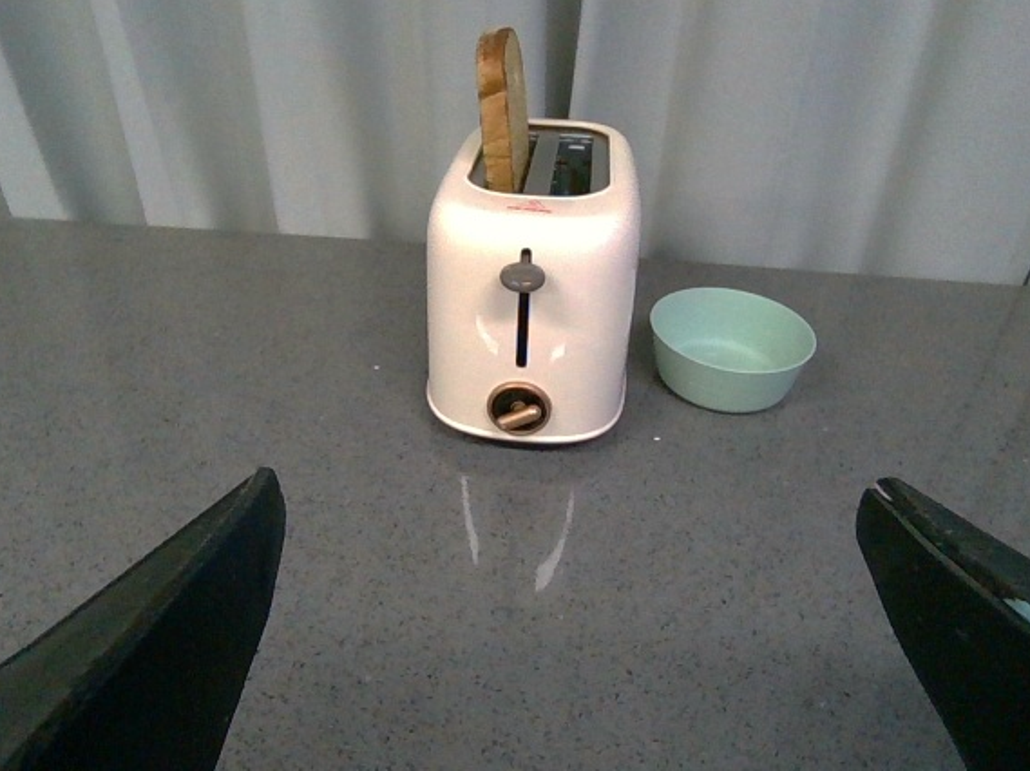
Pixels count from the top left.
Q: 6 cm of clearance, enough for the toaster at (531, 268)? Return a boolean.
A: False
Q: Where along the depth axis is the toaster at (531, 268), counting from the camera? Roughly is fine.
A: Around 38 cm.
